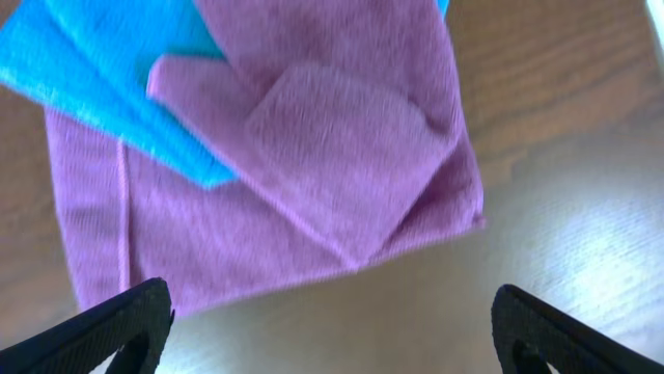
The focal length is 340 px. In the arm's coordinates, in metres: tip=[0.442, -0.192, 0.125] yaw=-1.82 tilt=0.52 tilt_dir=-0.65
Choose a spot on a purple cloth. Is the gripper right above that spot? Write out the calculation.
Purple cloth: at (326, 112)
Spot straight below the gripper: (286, 249)
Offset right in the image ≈ 0.016 m
Offset up in the image ≈ 0.078 m
Image right, in the arm's axes = (cos(yaw), sin(yaw)) = (cos(-1.82), sin(-1.82)) = (-0.247, -0.969)
Image up, in the arm's axes = (-sin(yaw), cos(yaw)) = (0.969, -0.247)
Move = offset right × image right + offset up × image up = 0.016 × (-0.247, -0.969) + 0.078 × (0.969, -0.247) = (0.072, -0.035) m
Target = tip + move = (0.442, -0.192) + (0.072, -0.035) = (0.514, -0.227) m
Length of the move = √(0.072² + (-0.035)²) = 0.080 m
Lined up (within 0.02 m)? 0.080 ≥ 0.02, so no
